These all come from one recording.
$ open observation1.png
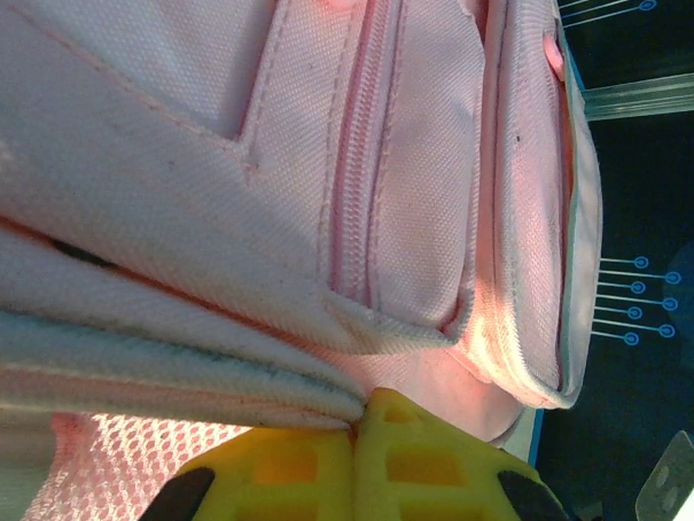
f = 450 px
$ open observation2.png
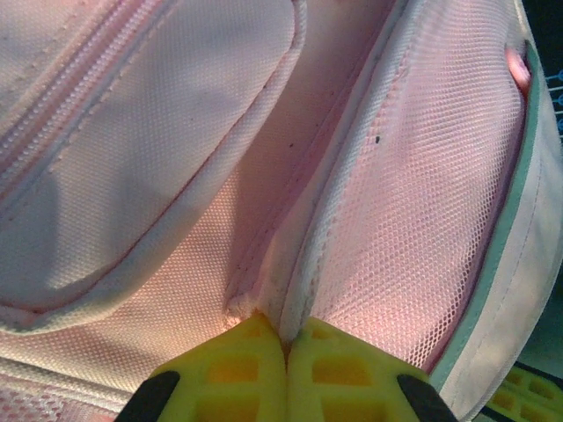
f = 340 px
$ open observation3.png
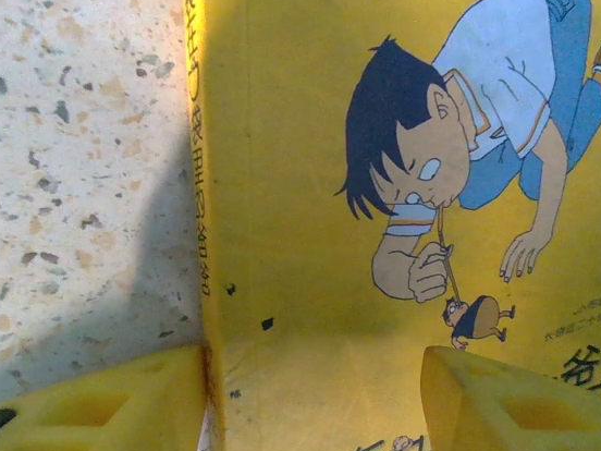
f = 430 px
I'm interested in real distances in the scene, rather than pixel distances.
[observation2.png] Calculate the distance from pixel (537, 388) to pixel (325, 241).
16.3cm
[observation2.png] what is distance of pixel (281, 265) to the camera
8.3cm
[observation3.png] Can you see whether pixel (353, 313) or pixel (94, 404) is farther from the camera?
pixel (353, 313)
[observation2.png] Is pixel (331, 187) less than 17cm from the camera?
yes
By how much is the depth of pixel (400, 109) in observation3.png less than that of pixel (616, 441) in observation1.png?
50.8cm
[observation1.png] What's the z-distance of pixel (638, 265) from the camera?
63.6cm
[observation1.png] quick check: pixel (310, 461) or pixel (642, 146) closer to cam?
pixel (310, 461)
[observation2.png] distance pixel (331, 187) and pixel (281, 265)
2.2cm
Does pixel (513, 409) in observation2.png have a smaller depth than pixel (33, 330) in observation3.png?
no
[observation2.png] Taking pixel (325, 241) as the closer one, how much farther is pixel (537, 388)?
8.4cm
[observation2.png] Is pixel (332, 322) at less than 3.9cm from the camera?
no
